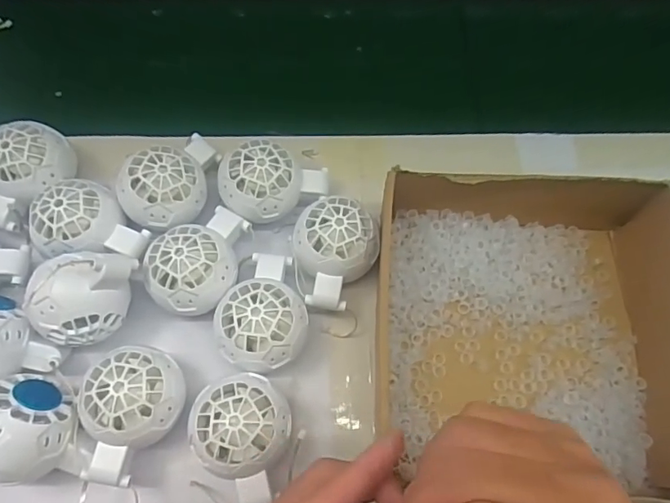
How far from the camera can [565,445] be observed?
19.7 centimetres

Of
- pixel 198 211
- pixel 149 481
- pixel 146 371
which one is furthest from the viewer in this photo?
pixel 198 211

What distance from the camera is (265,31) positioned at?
50.2 cm

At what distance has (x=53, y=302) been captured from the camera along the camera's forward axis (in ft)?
1.025

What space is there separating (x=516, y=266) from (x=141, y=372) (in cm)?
27.6

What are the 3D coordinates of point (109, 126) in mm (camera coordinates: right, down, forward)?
(-213, -119, 473)

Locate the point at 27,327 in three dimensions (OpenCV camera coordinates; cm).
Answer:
(-20.1, 5.0, 32.7)

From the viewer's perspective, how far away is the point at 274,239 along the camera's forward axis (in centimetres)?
40.1

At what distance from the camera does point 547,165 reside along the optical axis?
438 mm

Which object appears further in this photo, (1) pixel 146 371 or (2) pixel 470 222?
(2) pixel 470 222

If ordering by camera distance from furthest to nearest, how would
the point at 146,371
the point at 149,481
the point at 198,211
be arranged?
the point at 198,211 > the point at 149,481 > the point at 146,371

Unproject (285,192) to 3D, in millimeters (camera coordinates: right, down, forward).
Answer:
(-36, -43, 365)

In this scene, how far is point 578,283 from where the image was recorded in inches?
15.00

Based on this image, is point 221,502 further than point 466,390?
No

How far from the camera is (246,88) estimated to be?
1.681ft

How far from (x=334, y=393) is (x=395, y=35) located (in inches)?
13.88

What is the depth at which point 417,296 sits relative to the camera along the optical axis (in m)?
0.373

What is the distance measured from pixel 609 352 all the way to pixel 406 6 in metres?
0.376

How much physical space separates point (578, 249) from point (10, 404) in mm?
405

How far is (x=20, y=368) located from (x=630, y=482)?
0.408 m

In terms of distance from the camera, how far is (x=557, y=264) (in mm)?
387

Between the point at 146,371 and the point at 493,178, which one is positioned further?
the point at 493,178

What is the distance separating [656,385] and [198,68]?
1.563ft
